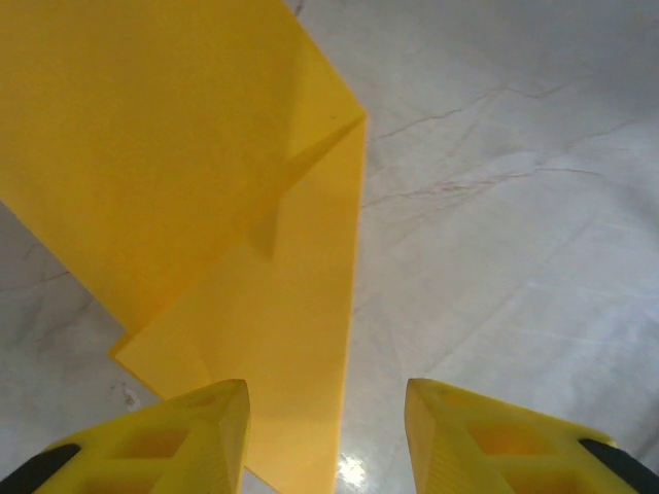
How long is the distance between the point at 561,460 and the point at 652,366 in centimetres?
16.3

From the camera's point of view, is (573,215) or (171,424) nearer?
(171,424)

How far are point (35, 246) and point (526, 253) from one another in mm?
189

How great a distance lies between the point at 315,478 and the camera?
0.480 feet

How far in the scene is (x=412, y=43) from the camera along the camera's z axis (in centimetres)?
16.2

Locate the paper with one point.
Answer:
(206, 175)

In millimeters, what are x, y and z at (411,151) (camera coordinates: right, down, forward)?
(35, -39, 162)

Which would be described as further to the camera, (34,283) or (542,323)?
(542,323)

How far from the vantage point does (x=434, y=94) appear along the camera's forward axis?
163 mm

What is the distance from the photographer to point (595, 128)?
17.4 centimetres

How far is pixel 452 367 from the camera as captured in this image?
16.4 cm

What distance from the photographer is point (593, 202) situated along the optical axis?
0.569 ft

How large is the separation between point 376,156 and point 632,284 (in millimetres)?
127

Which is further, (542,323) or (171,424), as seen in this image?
(542,323)

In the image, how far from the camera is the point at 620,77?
0.577 ft

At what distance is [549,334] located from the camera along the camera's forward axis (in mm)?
170

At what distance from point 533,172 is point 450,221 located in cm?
4.3

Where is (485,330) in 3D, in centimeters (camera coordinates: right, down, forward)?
(6.7, 3.4, 16.6)
